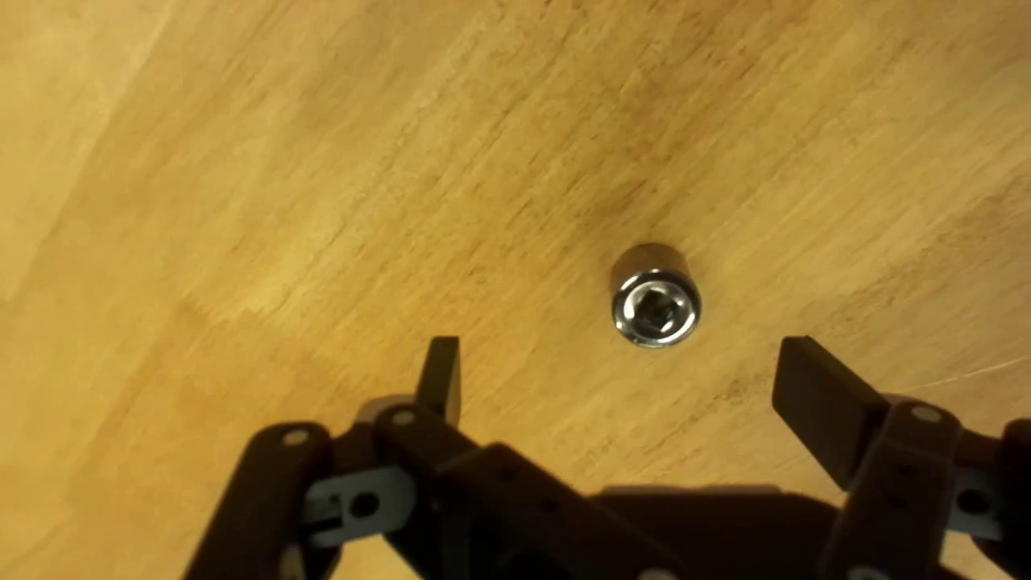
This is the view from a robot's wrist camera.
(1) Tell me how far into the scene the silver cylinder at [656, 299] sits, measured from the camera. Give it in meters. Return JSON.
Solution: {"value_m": 0.181}
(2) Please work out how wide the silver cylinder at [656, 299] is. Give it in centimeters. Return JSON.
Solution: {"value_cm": 2.6}
